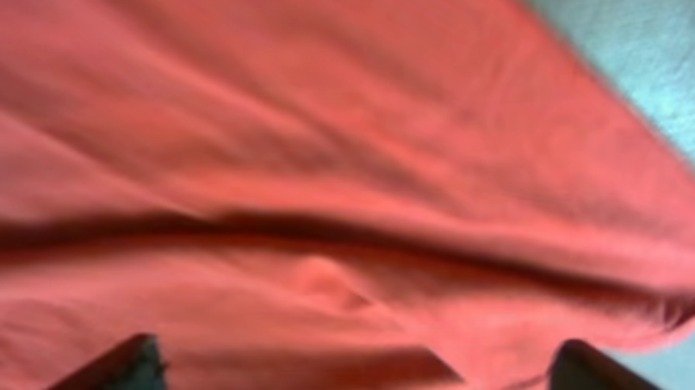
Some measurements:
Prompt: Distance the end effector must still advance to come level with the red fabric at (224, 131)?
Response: Around 0.121 m forward.

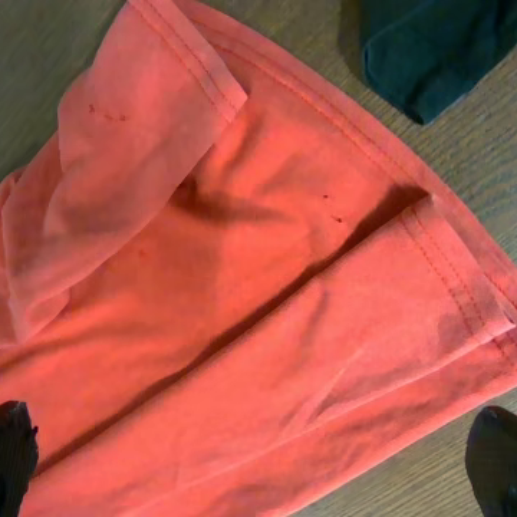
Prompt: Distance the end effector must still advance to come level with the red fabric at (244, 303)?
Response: Around 0.132 m forward.

